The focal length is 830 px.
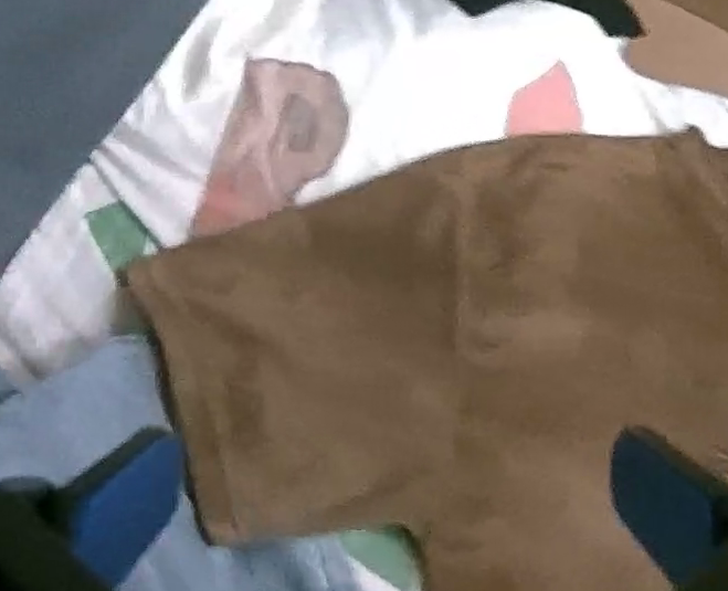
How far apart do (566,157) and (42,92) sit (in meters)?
0.305

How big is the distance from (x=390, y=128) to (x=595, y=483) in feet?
0.762

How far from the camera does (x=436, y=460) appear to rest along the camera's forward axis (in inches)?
16.03

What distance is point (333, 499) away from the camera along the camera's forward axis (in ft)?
1.263

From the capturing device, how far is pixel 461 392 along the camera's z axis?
0.423 metres

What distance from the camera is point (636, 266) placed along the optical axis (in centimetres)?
47.3

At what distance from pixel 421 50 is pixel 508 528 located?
28.2 centimetres

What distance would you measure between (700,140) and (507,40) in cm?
15.1

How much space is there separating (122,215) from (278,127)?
4.19 inches

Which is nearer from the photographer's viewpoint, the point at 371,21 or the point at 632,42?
the point at 371,21

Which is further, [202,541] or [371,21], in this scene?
[371,21]

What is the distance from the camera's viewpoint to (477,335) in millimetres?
437

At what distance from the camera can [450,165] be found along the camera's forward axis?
0.464 m

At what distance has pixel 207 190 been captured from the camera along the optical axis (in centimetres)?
47.5

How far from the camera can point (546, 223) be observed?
0.464 metres

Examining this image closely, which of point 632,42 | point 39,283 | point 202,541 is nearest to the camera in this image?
point 202,541

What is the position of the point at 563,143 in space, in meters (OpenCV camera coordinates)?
(0.122, -0.092, 0.483)

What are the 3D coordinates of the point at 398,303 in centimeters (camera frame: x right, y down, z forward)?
(1.8, 0.4, 44.1)

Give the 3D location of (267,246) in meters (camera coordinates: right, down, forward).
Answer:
(-0.054, -0.027, 0.456)

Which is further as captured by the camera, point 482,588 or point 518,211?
point 518,211

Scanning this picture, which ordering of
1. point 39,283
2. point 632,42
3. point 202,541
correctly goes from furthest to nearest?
1. point 632,42
2. point 39,283
3. point 202,541

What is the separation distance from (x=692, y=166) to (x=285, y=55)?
0.903 feet

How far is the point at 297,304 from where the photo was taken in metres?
0.436
